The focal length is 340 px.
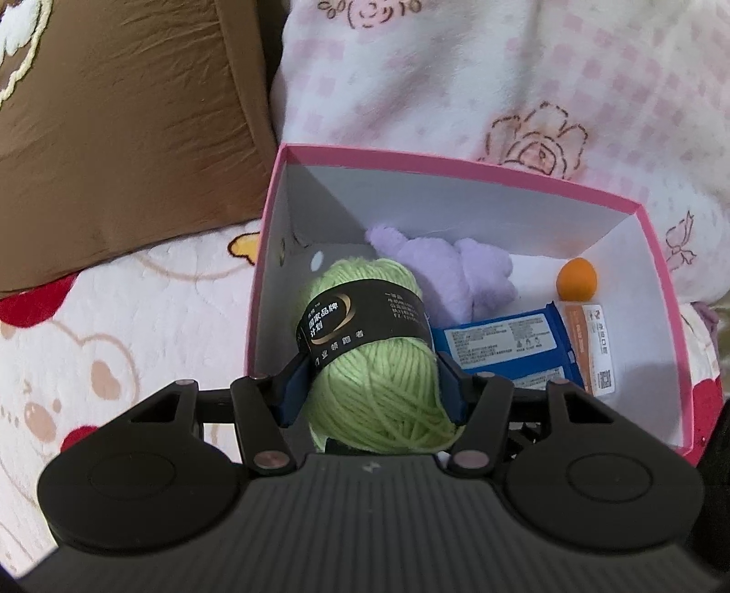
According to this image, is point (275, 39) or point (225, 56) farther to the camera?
point (275, 39)

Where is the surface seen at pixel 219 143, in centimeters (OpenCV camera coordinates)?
(-10.2, -9.4, 20.4)

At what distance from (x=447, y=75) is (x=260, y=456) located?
8.75 inches

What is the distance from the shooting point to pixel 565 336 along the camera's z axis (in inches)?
9.14

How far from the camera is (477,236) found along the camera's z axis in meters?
0.266

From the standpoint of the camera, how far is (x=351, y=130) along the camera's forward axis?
21.5 cm

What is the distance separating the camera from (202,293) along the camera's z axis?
0.243 m

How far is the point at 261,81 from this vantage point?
21.1 cm

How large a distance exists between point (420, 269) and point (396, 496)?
19.4 cm

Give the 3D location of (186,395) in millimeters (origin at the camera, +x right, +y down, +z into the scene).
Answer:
(-49, 31, 79)

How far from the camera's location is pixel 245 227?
271mm

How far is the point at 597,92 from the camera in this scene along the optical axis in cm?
17.9

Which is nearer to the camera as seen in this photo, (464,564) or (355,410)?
(464,564)

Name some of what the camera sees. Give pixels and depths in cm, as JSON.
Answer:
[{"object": "purple plush toy", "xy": [452, 278], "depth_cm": 23.6}, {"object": "orange-and-white packet", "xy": [591, 347], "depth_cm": 23.7}, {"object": "green yarn ball", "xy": [372, 361], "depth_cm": 12.6}, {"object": "brown pillow", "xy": [128, 137], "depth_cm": 16.8}, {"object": "patterned fleece blanket", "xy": [91, 347], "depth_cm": 20.8}, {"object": "orange ball", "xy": [577, 279], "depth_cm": 26.4}]

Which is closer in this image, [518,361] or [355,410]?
[355,410]

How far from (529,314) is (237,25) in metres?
0.295

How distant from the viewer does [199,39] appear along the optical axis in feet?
0.498

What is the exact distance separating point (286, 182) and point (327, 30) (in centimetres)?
10.6
